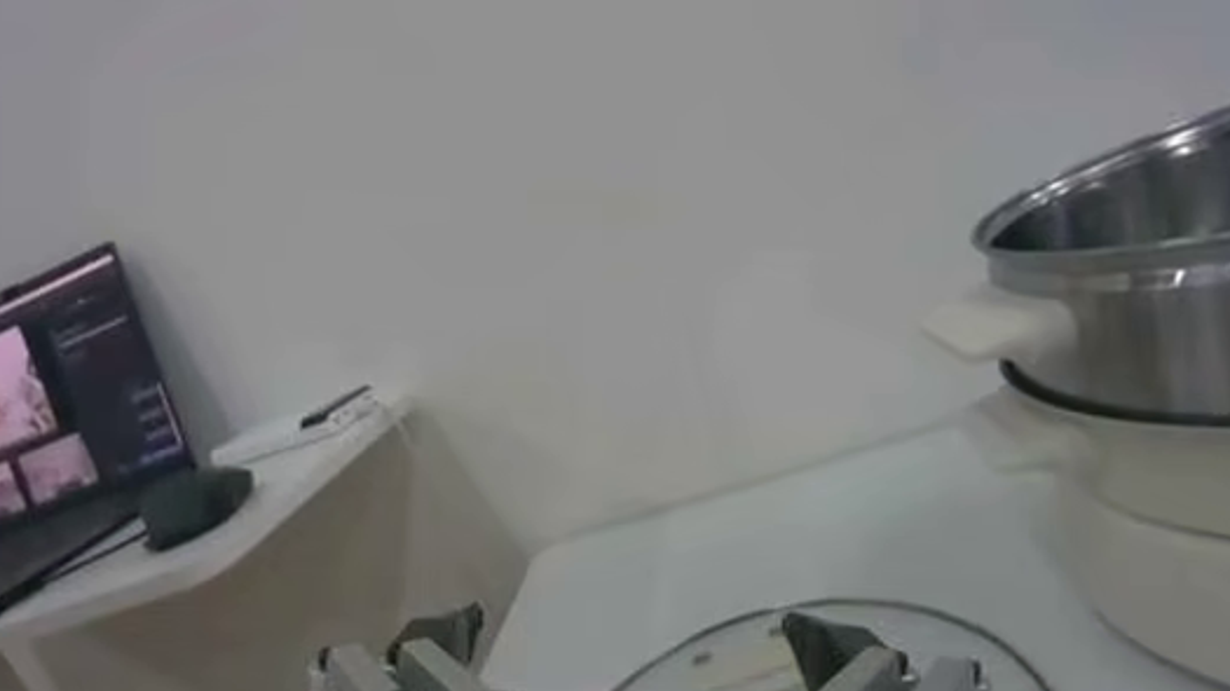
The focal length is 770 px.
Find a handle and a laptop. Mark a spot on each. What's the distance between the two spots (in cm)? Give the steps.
Handle: at (994, 324), depth ≈ 34.5 cm
Laptop: at (26, 385), depth ≈ 83.8 cm
Difference in the image plane ≈ 81.1 cm
Depth difference = 83.8 - 34.5 = 49.3 cm
Distance = √(difference in the image plane² + depth difference²) = √(81.1² + 49.3²) = 94.9 cm
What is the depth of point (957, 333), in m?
0.36
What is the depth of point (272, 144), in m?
0.74
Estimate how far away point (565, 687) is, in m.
0.58
